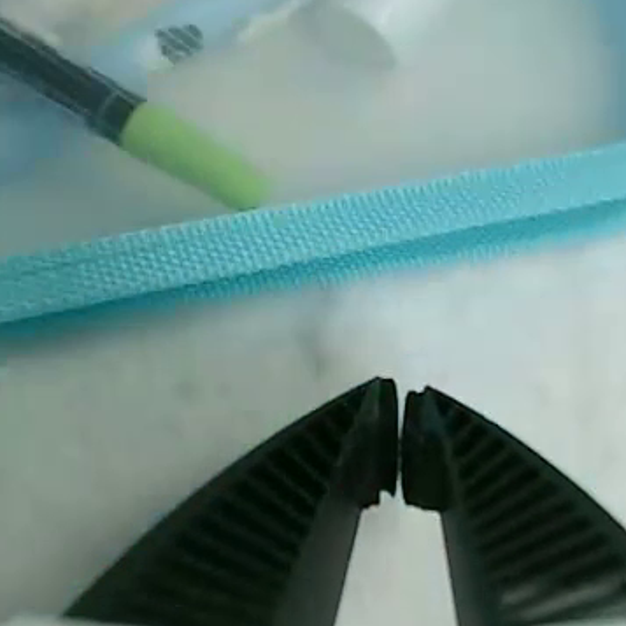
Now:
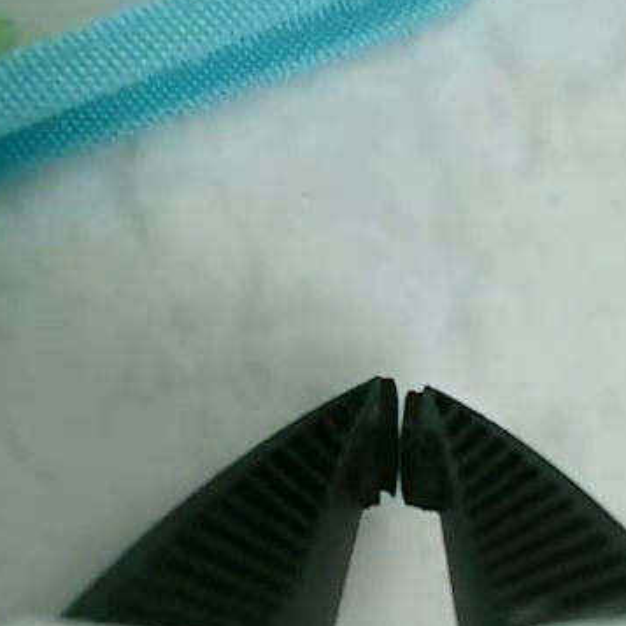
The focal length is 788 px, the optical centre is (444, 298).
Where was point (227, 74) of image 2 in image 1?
[416, 245]
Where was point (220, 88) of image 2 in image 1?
[407, 255]
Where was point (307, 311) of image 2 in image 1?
hidden
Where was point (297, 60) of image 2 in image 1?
[476, 245]
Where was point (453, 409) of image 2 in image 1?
on the gripper
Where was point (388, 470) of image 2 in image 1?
on the gripper
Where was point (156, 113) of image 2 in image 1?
[350, 265]
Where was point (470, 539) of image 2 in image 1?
on the gripper
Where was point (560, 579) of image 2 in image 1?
on the gripper
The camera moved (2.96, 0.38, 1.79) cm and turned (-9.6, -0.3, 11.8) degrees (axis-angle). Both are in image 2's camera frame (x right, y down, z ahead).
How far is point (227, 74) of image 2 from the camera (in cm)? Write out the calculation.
Match in image 1: (416, 245)
Lens distortion: small
Corrected for the turn = (416, 245) rotated by (9.6, 0.3, -11.8) degrees = (395, 117)
Shift in x = 395 - 227 = 168 px
Pixels from centre = 395 - 444 = -49 px
Depth = (focal length * move right - pixels from centre * move ahead) / shift = (788 * 2.96 - (-49) * 1.79) / 168 = (2332.48 - (-87.71)) / 168 = 2420.19 / 168 = 14.4 cm
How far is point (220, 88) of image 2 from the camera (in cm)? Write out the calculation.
Match in image 1: (407, 255)
Lens distortion: small
Corrected for the turn = (407, 255) rotated by (9.6, 0.3, -11.8) degrees = (388, 129)
Shift in x = 388 - 220 = 168 px
Pixels from centre = 388 - 444 = -56 px
Depth = (focal length * move right - pixels from centre * move ahead) / shift = (788 * 2.96 - (-56) * 1.79) / 168 = (2332.48 - (-100.24)) / 168 = 2432.72 / 168 = 14.5 cm
